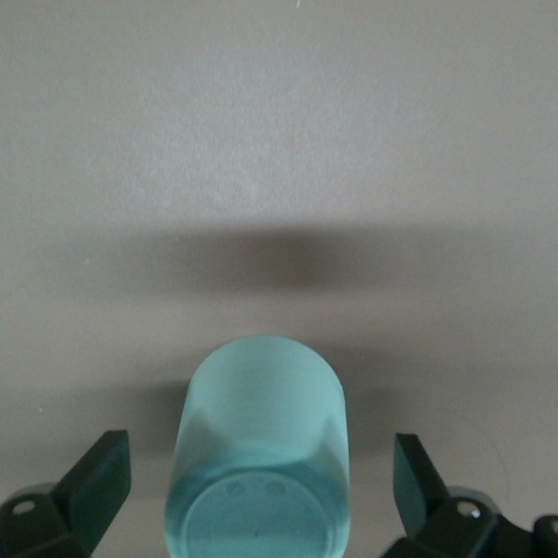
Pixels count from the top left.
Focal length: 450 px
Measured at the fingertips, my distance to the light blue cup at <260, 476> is 1.5 inches.
